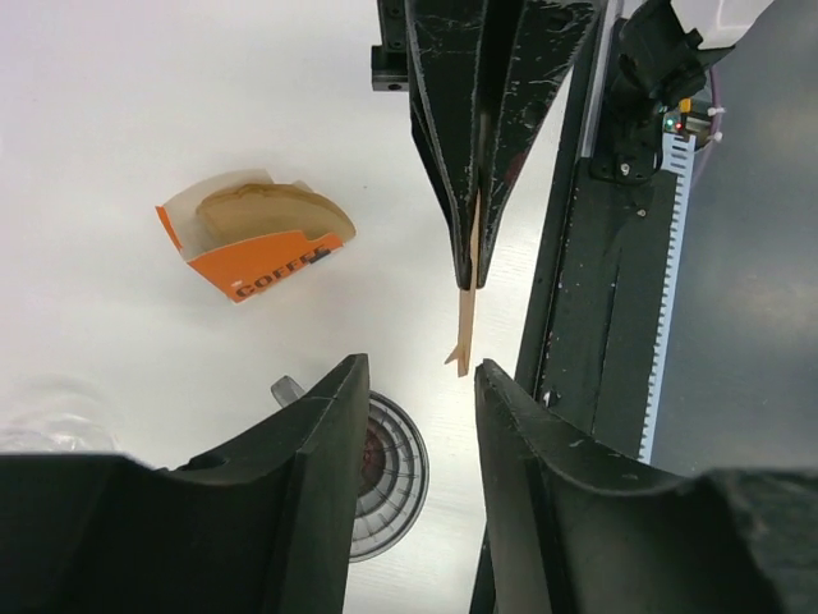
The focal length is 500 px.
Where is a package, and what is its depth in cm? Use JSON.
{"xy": [274, 237], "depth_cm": 42.3}
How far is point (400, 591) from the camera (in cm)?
49.4
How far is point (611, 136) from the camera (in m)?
0.558
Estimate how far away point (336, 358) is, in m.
0.519
